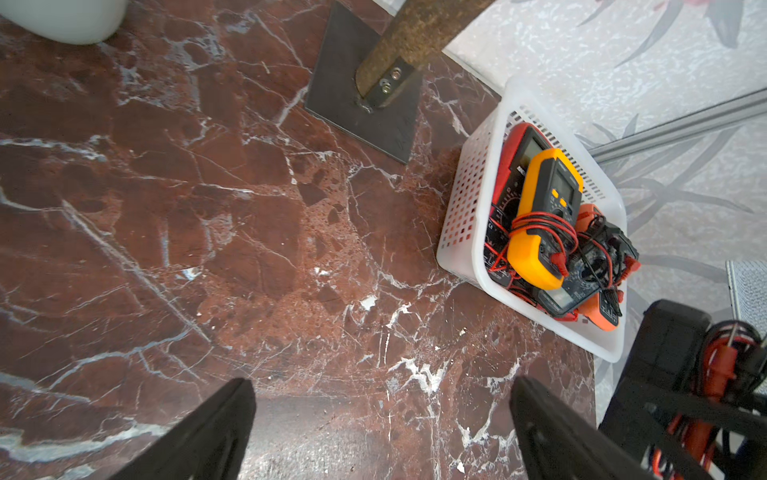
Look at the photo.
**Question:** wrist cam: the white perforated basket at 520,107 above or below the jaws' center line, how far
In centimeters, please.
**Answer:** up: 7.2 centimeters

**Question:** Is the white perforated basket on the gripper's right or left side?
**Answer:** right

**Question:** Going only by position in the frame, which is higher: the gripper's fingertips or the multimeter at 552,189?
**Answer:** the multimeter at 552,189

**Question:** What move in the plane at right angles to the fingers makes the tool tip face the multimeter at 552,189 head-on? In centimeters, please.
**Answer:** right: 18.3 centimeters; up: 0.3 centimeters

